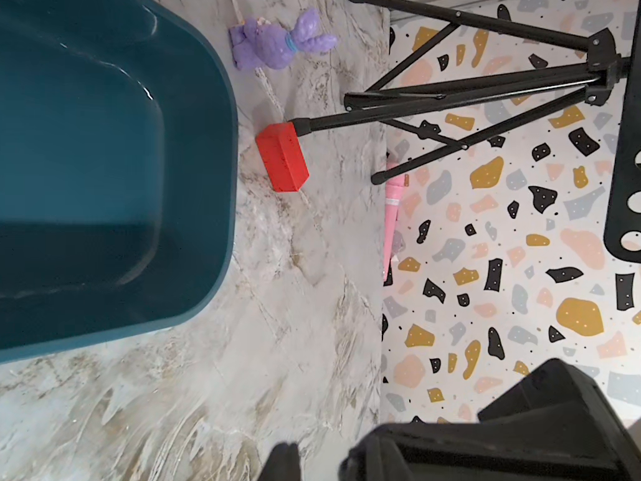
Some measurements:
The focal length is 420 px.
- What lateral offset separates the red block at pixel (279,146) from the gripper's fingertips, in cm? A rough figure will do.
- 5 centimeters left
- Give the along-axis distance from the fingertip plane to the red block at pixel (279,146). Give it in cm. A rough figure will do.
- 31 centimeters
